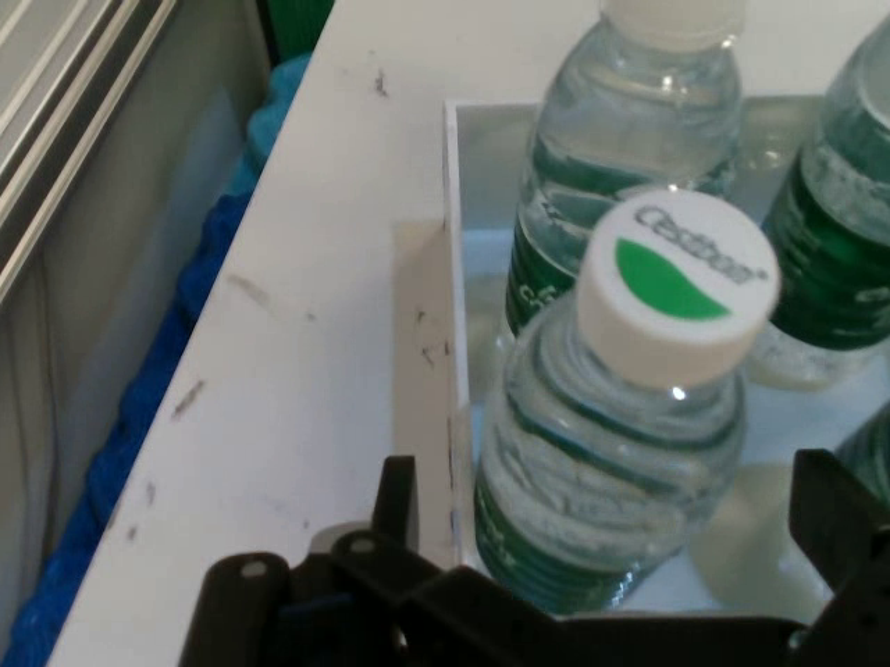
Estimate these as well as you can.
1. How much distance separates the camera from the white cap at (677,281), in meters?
Looks like 0.140 m.
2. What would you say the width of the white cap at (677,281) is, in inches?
1.2 in, roughly.
